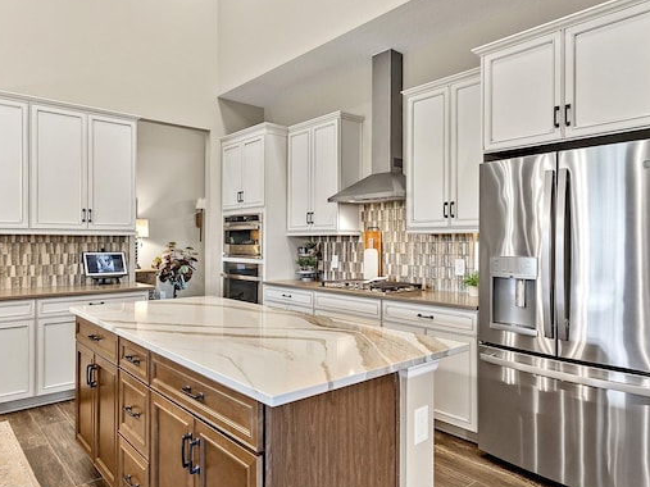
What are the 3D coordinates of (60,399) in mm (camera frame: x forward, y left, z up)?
(4033, 2226, -1314)

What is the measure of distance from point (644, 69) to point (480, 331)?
161cm

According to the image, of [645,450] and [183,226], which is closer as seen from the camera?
[645,450]

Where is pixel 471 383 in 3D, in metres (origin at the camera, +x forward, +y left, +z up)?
(3.19, -0.96, -0.92)

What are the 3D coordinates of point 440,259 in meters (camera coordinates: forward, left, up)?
(4.12, -0.96, -0.14)

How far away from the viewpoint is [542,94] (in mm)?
2879

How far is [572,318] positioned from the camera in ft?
8.35

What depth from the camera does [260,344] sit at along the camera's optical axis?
6.22 ft

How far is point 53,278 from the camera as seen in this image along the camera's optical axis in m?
4.51

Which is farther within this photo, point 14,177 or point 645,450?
point 14,177

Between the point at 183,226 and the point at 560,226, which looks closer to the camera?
the point at 560,226

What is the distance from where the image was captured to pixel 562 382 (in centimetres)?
258

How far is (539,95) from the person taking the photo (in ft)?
9.50

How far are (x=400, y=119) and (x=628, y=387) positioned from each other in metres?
2.87

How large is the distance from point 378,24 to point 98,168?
275 cm

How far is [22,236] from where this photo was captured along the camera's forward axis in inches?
172

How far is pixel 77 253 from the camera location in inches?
184

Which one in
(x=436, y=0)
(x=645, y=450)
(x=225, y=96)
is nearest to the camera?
(x=645, y=450)

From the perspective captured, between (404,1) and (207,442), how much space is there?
10.8ft

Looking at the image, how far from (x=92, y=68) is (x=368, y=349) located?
4.37 m

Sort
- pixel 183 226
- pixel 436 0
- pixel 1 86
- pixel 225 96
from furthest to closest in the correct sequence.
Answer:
pixel 183 226 → pixel 225 96 → pixel 1 86 → pixel 436 0

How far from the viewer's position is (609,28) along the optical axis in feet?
8.61

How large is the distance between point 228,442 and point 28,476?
1976mm
